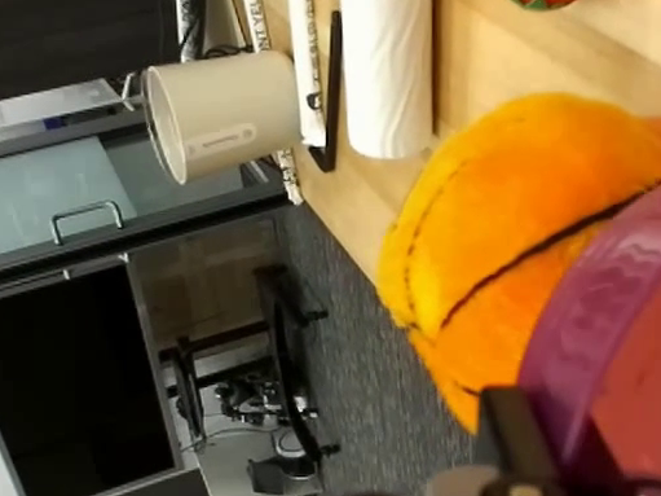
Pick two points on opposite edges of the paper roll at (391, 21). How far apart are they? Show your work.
Real size ≈ 5.0 cm
Edges: (343, 21), (431, 21)
Size in pixels = 431 - 343 = 88 px
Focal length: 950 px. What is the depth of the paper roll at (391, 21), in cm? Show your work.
Depth = focal length · real size / size in pixels = 950 · 5.0 / 88 = 54.0 cm
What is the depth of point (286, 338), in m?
4.919
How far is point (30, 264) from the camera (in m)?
3.911
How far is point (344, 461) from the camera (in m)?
5.043
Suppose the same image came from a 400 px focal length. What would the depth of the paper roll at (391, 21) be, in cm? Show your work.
Depth = focal length · real size / size in pixels = 400 · 5.0 / 88 = 22.7 cm
